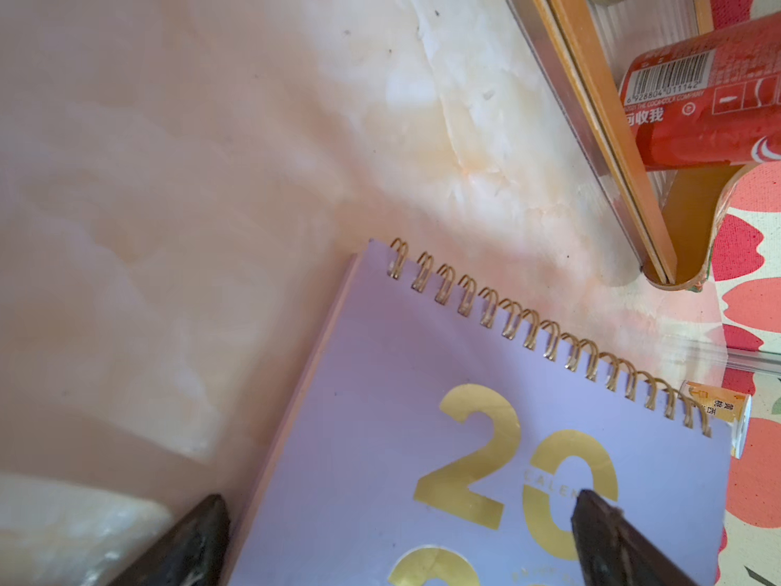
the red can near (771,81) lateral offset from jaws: right: 0.171 meters
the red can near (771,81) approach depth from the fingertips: 0.125 meters
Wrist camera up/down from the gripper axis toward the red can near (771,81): up
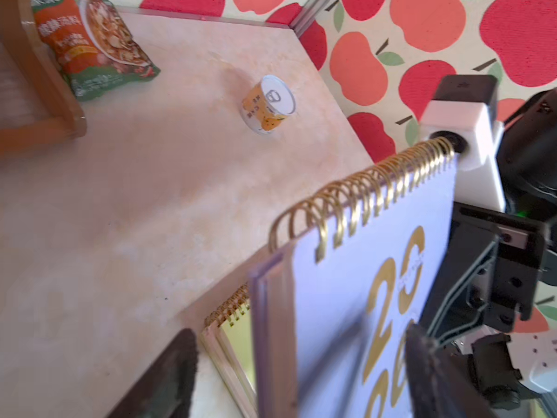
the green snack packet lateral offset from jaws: left: 0.234 meters
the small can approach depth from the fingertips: 0.418 meters
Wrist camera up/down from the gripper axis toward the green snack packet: up
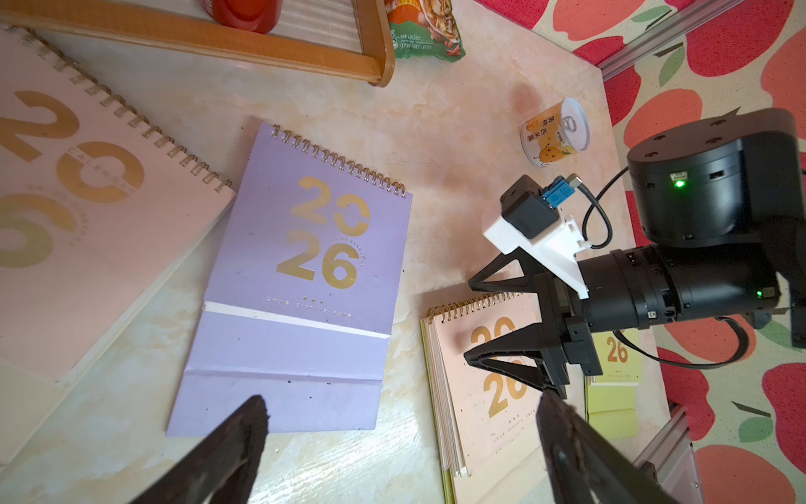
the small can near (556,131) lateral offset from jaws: right: 0.219 meters
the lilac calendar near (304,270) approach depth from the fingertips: 0.132 meters
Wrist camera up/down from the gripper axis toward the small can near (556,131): up
